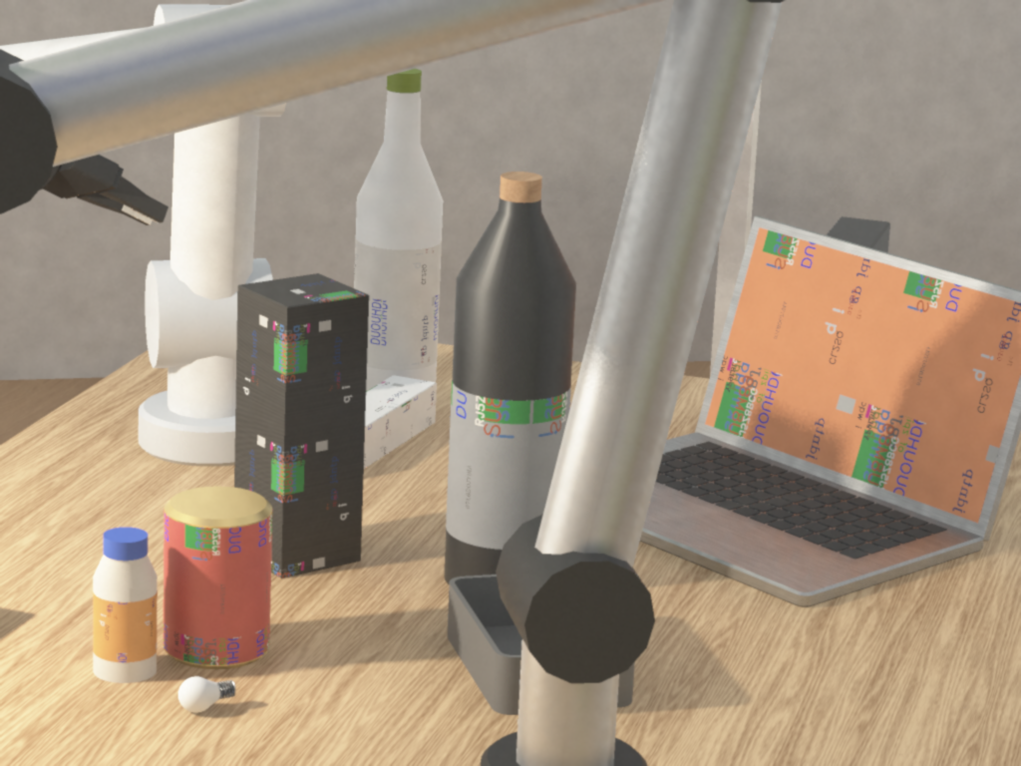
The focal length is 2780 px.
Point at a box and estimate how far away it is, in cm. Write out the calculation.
Location: (303, 415)
Opposite edges: (297, 575), (303, 276)
Span in the image = √((303 − 297)² + (575 − 276)²) = 299 px
Real span ≈ 22.4 cm
Distance from the camera = focal length × real span / span in the image = 2780 × 22.4 / 299 = 208.3 cm
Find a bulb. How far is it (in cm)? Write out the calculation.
Location: (203, 693)
Opposite edges: (178, 694), (234, 694)
Span in the image = 234 − 178 = 56 px
Real span ≈ 3.9 cm
Distance from the camera = focal length × real span / span in the image = 2780 × 3.9 / 56 = 193.6 cm
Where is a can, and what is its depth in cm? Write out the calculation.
Location: (216, 576)
Opposite edges: (216, 668), (218, 487)
Span in the image = √((218 − 216)² + (668 − 487)²) = 181 px
Real span ≈ 12.5 cm
Distance from the camera = focal length × real span / span in the image = 2780 × 12.5 / 181 = 192.0 cm
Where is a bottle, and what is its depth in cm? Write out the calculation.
Location: (400, 244)
Opposite edges: (356, 228), (441, 231)
Span in the image = √((441 − 356)² + (231 − 228)²) = 85 px
Real span ≈ 7.4 cm
Distance from the camera = focal length × real span / span in the image = 2780 × 7.4 / 85 = 242.0 cm
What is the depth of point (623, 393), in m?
1.62
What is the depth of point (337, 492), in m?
2.08
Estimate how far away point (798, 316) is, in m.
2.35
